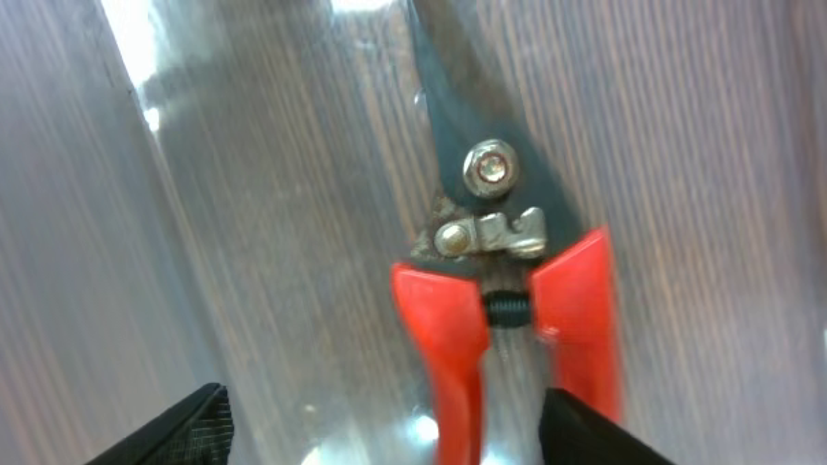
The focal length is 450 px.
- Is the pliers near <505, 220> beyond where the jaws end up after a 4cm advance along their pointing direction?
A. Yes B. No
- B. No
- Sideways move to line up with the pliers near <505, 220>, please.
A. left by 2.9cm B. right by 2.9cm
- B. right by 2.9cm
